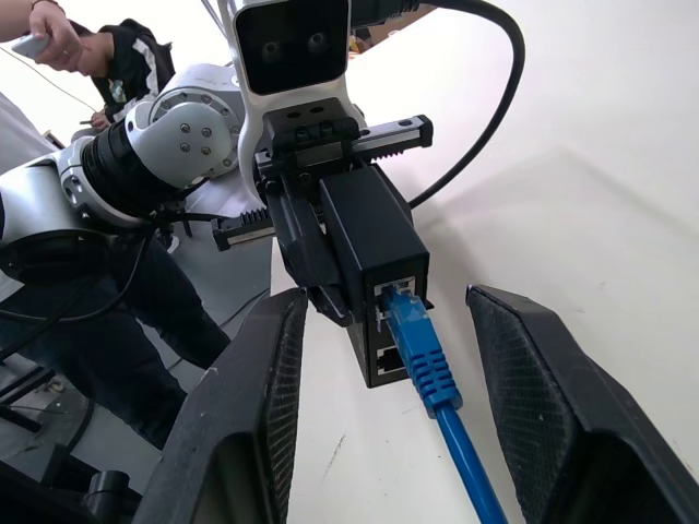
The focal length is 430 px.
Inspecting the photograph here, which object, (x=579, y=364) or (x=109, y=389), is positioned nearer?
(x=579, y=364)

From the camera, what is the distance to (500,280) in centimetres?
22.9

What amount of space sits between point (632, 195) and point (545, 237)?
0.049 m

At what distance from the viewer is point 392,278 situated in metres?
0.121

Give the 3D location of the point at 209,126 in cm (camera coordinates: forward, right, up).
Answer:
(23.6, -7.4, 7.4)

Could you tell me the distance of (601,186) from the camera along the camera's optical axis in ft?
0.790

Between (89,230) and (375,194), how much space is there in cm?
21.9

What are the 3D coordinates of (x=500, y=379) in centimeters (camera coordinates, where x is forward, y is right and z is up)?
(8.3, 3.0, -2.3)

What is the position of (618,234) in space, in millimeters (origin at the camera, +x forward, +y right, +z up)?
(215, 138, 14)

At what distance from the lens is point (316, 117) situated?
168 millimetres

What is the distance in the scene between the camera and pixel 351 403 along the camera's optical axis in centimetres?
22.2

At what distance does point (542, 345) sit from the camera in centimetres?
6.9

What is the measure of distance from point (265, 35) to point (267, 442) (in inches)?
5.37

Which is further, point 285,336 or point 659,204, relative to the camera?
point 659,204

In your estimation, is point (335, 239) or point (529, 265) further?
point (529, 265)

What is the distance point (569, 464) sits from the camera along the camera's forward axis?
0.060 m

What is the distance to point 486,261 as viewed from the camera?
0.243m

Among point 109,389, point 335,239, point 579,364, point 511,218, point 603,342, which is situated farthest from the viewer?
point 109,389

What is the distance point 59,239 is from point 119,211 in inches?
1.51

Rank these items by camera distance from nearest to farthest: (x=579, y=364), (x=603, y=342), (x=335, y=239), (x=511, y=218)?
(x=579, y=364), (x=335, y=239), (x=603, y=342), (x=511, y=218)

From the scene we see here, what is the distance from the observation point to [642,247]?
0.204m

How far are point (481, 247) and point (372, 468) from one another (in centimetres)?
13.5

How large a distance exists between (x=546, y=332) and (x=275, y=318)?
4.7 centimetres
